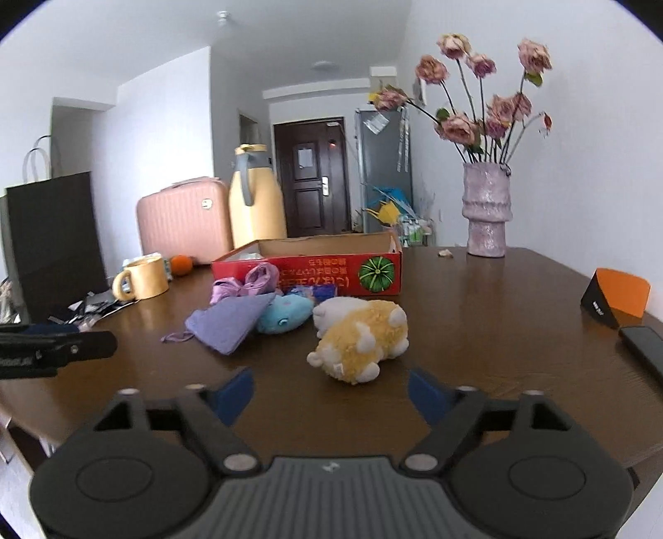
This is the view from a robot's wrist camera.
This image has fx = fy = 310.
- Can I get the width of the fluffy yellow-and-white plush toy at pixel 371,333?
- 2.1 in.
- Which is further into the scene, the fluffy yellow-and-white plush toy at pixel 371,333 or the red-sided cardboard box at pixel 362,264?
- The red-sided cardboard box.
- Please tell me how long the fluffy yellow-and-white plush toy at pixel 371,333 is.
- 3.7 in.
